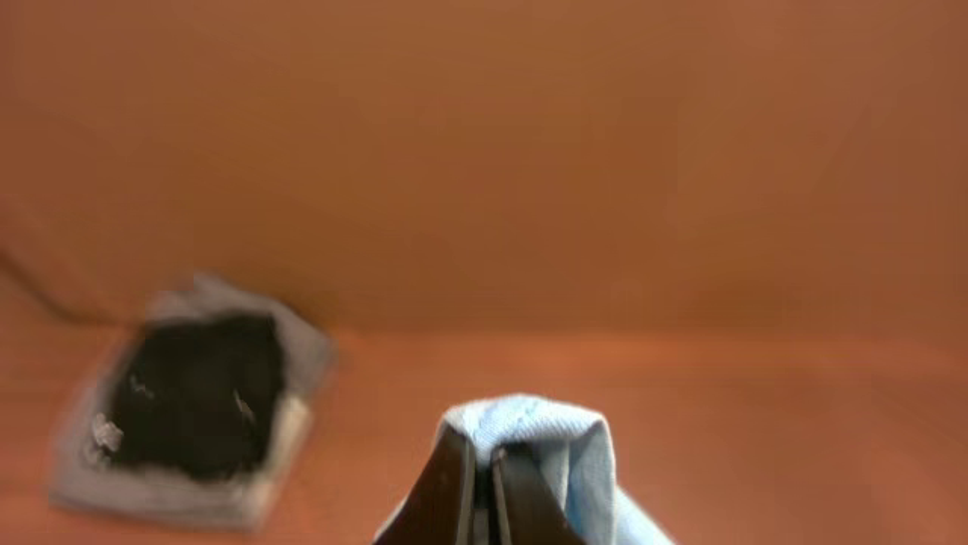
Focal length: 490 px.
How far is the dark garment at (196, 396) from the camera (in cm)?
59.5
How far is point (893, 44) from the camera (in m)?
0.496
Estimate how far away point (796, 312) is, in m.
0.807
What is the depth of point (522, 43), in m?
0.491
